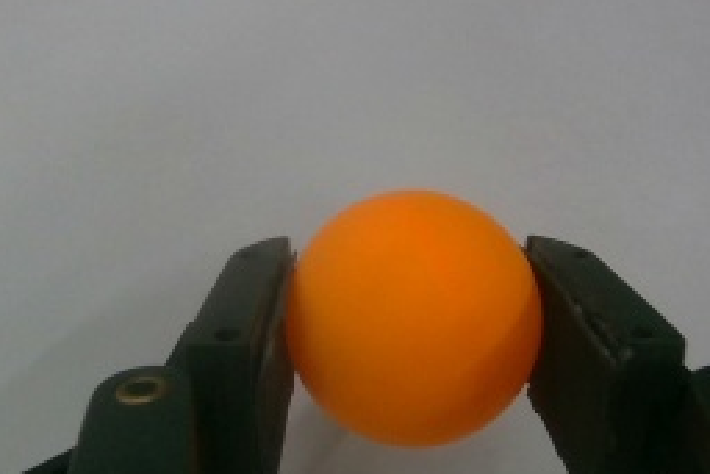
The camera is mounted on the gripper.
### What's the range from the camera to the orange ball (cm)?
7.0 centimeters.

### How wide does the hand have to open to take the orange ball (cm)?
3.3 centimeters.

